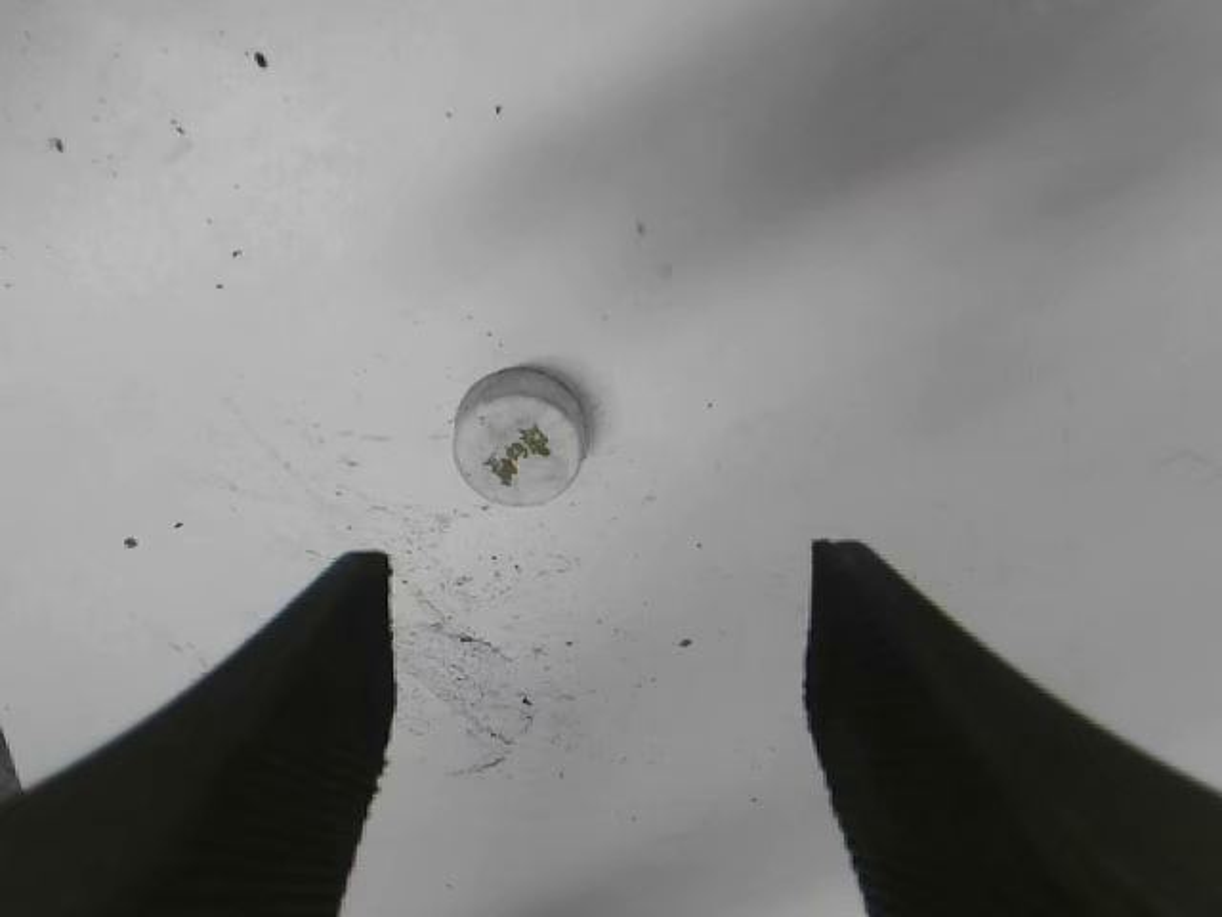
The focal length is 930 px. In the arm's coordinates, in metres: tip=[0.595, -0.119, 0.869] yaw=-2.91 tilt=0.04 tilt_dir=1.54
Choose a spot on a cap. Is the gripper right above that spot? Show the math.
Cap: at (522, 432)
Where the gripper would land: (602, 347)
Offset right in the picture ≈ -0.017 m
Offset up in the picture ≈ -0.016 m
Picture right, in the arm's axes = (cos(yaw), sin(yaw)) = (cos(-2.91), sin(-2.91)) = (-0.973, -0.230)
Picture up, in the arm's axes = (-sin(yaw), cos(yaw)) = (0.230, -0.973)
Move = offset right × picture right + offset up × picture up = -0.017 × (-0.973, -0.230) + (-0.016) × (0.230, -0.973) = (0.013, 0.019) m
New position = tip + move = (0.595, -0.119) + (0.013, 0.019) = (0.608, -0.100) m
Distance to move = √(0.013² + 0.019²) = 0.023 m
Lined up (within 0.02 m)? 0.023 ≥ 0.02, so no
